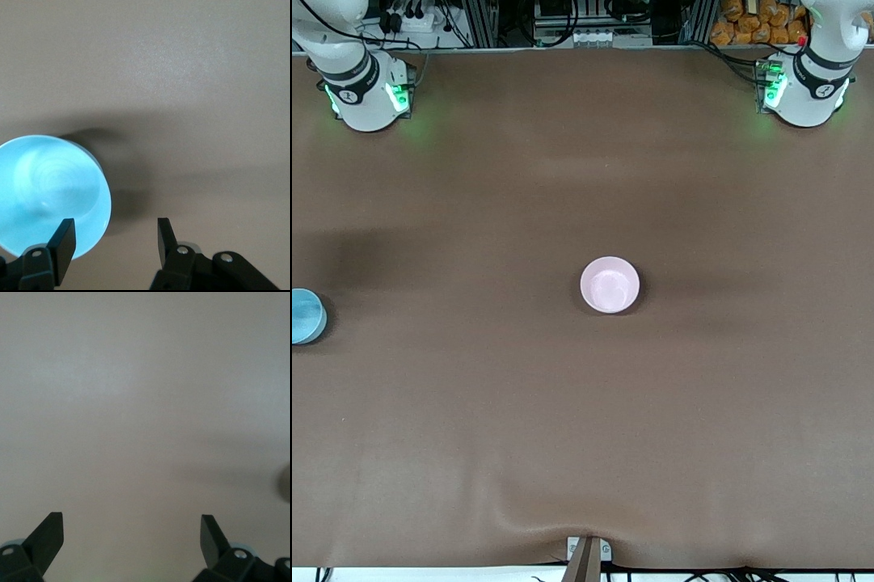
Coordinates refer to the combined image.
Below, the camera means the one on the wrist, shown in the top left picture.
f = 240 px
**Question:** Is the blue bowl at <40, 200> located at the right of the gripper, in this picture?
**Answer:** no

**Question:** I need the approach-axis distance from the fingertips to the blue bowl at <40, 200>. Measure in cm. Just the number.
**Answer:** 8.7

